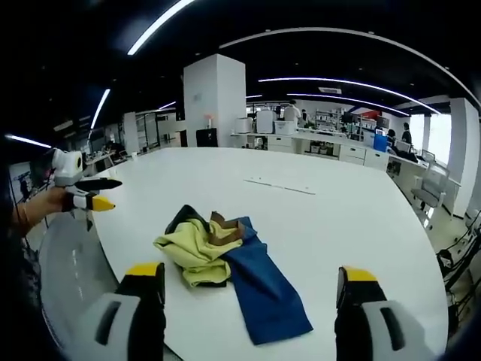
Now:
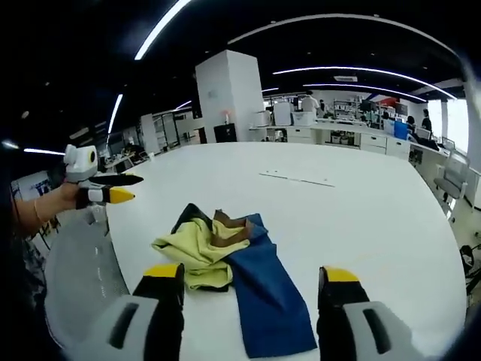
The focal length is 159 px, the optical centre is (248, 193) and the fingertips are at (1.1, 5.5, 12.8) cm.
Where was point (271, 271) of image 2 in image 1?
[265, 267]
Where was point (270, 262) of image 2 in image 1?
[263, 260]
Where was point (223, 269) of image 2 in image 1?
[220, 266]
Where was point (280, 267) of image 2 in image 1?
[272, 263]
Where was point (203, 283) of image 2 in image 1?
[203, 280]
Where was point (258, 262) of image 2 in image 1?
[252, 259]
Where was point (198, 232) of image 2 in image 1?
[195, 232]
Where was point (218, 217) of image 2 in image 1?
[214, 218]
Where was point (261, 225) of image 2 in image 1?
[251, 227]
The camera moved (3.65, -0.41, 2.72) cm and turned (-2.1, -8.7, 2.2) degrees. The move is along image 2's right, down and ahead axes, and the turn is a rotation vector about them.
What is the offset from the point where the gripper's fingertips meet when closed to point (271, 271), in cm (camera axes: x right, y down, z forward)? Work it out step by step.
Same point in image 1: (265, 267)
Lens distortion: small
Corrected for the turn = (265, 267) rotated by (2.1, 8.7, -2.2) degrees = (292, 261)
Shift in x = 292 - 271 = 21 px
Pixels from centre = 292 - 248 = 44 px
Depth = (focal length * move right - pixels from centre * move ahead) / shift = (159 * 3.65 - 44 * 2.72) / 21 = (580.35 - 119.68) / 21 = 460.67 / 21 = 21.9 cm
Right of the camera ≈ 3.6 cm
Down from the camera ≈ 11.8 cm
From the fingertips = (right, down, depth) - fingertips = (3.6, 11.8, 21.9) - (1.1, 5.5, 12.8) = (2.5, 6.3, 9.1) cm
Between the fingers? no
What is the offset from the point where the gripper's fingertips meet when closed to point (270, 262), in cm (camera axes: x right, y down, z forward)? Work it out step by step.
Same point in image 1: (263, 260)
Lens distortion: small
Corrected for the turn = (263, 260) rotated by (2.1, 8.7, -2.2) degrees = (290, 254)
Shift in x = 290 - 270 = 20 px
Pixels from centre = 290 - 248 = 42 px
Depth = (focal length * move right - pixels from centre * move ahead) / shift = (159 * 3.65 - 42 * 2.72) / 20 = (580.35 - 114.24) / 20 = 466.11 / 20 = 23.3 cm
Right of the camera ≈ 3.6 cm
Down from the camera ≈ 11.0 cm
From the fingertips = (right, down, depth) - fingertips = (3.6, 11.0, 23.3) - (1.1, 5.5, 12.8) = (2.5, 5.5, 10.5) cm
Between the fingers? no
